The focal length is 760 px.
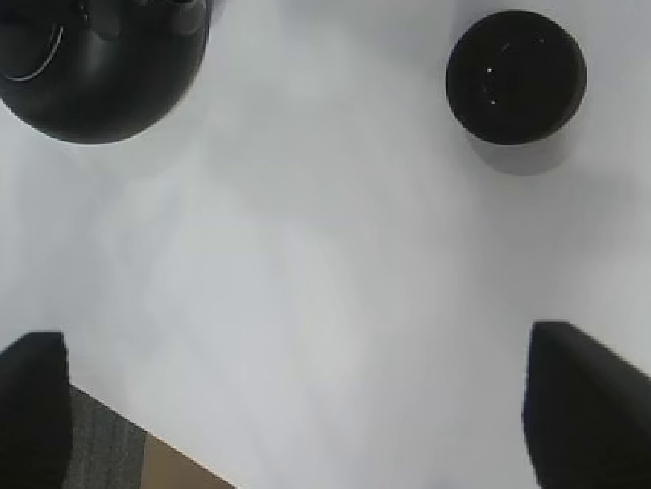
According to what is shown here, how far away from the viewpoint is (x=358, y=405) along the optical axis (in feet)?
1.204

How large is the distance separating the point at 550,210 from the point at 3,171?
368 millimetres

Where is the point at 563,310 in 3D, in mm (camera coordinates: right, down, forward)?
(93, 26, 313)

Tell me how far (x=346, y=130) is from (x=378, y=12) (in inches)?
2.25

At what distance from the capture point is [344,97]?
365 millimetres

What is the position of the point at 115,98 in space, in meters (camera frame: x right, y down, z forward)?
(-0.105, -0.073, 0.373)

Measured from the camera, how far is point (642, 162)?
0.297 meters

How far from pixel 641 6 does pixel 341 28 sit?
13.3 centimetres

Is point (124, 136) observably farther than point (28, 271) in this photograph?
No

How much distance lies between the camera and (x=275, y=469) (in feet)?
1.290

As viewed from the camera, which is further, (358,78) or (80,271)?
(80,271)

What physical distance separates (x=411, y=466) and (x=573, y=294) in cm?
10.7

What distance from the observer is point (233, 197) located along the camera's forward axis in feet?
1.324

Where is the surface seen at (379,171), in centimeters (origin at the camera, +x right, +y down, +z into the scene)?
(2.5, -3.4, 35.7)

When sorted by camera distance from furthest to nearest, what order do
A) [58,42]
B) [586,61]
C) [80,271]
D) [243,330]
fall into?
[80,271]
[243,330]
[58,42]
[586,61]

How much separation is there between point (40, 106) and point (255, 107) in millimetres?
110

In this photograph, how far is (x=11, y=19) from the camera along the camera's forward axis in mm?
346

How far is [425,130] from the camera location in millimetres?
343

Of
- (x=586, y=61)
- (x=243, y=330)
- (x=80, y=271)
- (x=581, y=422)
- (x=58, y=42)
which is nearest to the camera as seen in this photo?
(x=581, y=422)

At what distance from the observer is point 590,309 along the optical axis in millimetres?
310

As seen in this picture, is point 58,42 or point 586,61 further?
point 58,42

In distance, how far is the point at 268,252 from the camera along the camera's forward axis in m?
0.392
